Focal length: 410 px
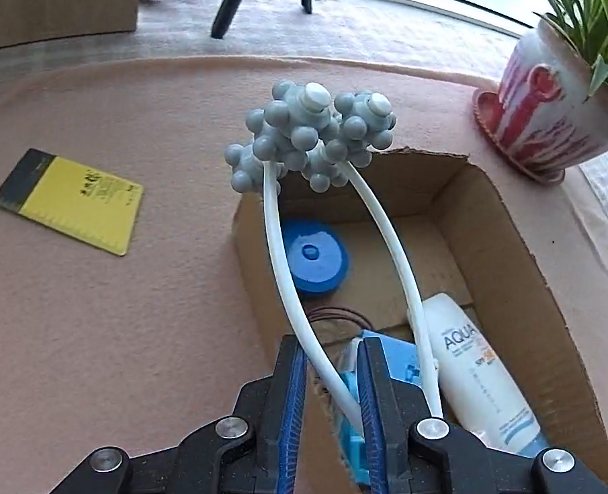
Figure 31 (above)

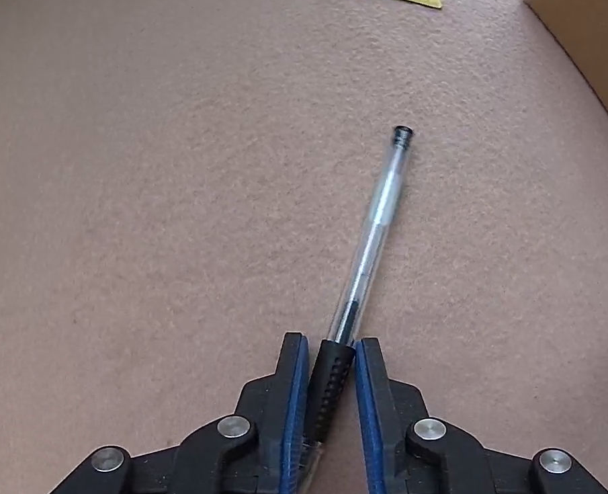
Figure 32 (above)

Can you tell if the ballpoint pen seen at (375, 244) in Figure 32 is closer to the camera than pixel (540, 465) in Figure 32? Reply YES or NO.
NO
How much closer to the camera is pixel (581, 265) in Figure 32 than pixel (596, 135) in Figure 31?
184 mm
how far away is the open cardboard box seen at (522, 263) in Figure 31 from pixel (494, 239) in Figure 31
About 29 mm
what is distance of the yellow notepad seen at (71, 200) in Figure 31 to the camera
About 230 mm
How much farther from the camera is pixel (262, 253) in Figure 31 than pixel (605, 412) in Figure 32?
88 mm
